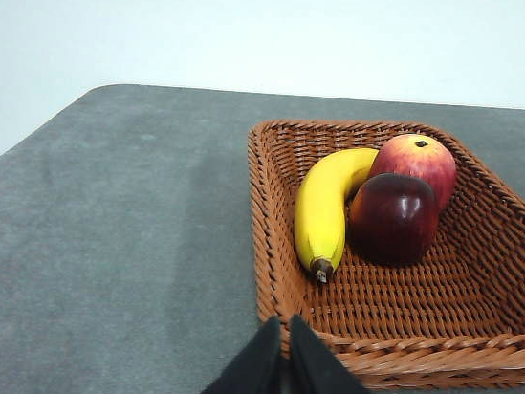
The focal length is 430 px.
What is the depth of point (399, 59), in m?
0.686
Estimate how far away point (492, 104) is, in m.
0.728
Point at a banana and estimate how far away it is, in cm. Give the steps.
Position in the image: (323, 207)
Edges: (296, 197), (345, 214)
Apparent size = sqrt((345 - 296)**2 + (214 - 197)**2) = 52 px
Actual size ~ 4.0 cm
Depth = focal length * actual size / apparent size = 430 * 4.0 / 52 = 33.1 cm
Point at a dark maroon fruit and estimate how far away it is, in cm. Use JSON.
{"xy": [393, 217], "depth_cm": 29.8}
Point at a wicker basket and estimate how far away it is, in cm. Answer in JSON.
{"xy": [269, 244], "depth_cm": 24.5}
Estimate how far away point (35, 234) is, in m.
0.348
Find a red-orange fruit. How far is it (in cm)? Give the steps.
Position in the image: (418, 158)
Edges: (382, 147), (455, 185)
Apparent size = sqrt((455 - 382)**2 + (185 - 147)**2) = 82 px
Actual size ~ 6.6 cm
Depth = focal length * actual size / apparent size = 430 * 6.6 / 82 = 34.6 cm
